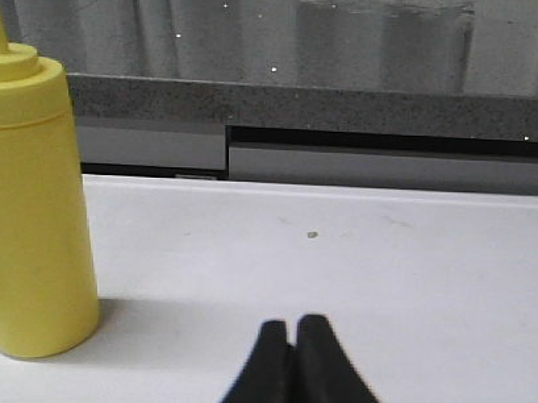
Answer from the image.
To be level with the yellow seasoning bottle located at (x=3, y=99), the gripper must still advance 20 cm.
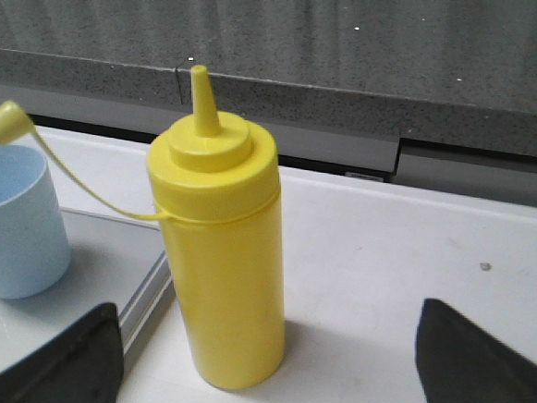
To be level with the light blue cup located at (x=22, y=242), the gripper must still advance 15 cm.
